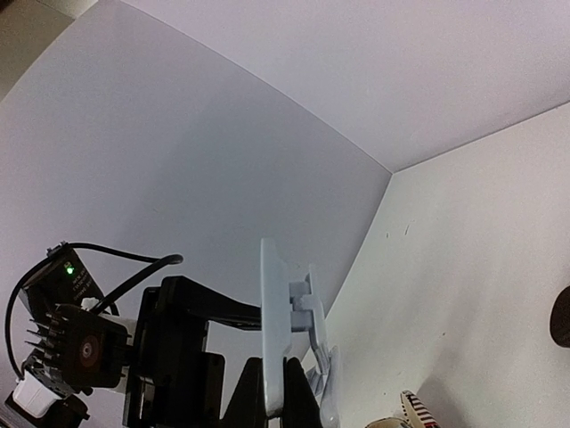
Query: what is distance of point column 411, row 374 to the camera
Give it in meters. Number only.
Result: 0.354
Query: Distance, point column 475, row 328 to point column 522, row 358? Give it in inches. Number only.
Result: 3.3
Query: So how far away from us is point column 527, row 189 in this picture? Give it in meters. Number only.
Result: 0.332
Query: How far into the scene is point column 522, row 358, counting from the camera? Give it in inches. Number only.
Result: 8.8
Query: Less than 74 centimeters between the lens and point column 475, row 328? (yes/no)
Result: Yes
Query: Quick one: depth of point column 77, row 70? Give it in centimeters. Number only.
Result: 58.4
